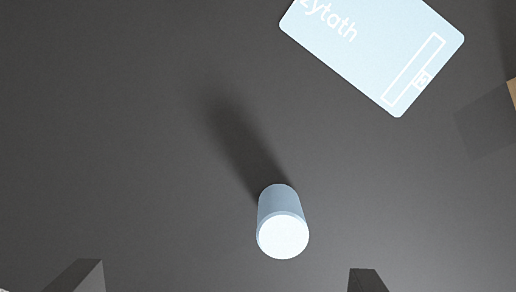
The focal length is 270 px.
What direction, left or right, puts the gripper in line with the card at [376, 44]?
A. right
B. left
A
In the approach direction, what's the distance between the fingertips and the card at [376, 44]?
A. 3 inches
B. 2 inches
A
is the gripper right of the cylinder at [281, 222]
A. Yes
B. No
B
